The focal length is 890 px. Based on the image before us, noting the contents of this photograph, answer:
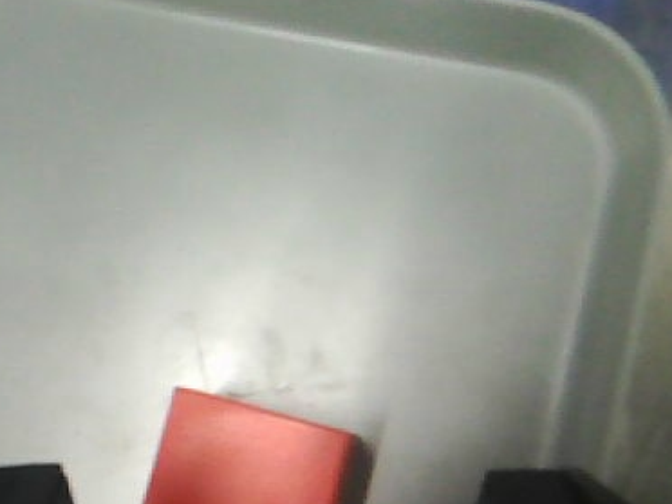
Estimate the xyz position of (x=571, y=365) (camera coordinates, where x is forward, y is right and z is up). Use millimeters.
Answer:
(205, 52, -26)

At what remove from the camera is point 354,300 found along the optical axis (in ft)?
0.709

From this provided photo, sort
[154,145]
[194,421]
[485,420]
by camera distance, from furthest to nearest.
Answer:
1. [154,145]
2. [485,420]
3. [194,421]

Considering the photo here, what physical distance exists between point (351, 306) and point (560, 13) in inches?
3.18

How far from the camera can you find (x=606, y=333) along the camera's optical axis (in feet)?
0.652

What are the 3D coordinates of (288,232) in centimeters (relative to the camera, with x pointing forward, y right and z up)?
(22.2, -1.2, 0.5)

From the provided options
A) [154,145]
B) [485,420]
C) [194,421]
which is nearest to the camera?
[194,421]

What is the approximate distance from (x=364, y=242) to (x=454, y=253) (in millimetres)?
21

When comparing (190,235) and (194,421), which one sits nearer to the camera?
(194,421)

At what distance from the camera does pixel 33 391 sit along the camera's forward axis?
22.1 centimetres

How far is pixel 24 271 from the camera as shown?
0.228 meters

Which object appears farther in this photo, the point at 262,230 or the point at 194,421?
the point at 262,230

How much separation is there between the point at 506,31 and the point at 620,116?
0.106ft

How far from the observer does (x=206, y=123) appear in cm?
23.1

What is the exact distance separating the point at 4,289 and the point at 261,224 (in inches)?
2.74

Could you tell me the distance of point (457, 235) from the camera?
0.710 ft

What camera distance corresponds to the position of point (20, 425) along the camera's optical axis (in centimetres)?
21.9

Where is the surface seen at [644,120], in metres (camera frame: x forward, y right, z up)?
(0.206, 0.067, 0.029)

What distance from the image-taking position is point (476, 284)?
21.3 centimetres

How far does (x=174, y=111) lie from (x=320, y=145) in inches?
1.58

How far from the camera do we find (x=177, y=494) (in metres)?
0.172

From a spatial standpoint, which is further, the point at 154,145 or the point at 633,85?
the point at 154,145

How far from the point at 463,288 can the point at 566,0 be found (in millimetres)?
75
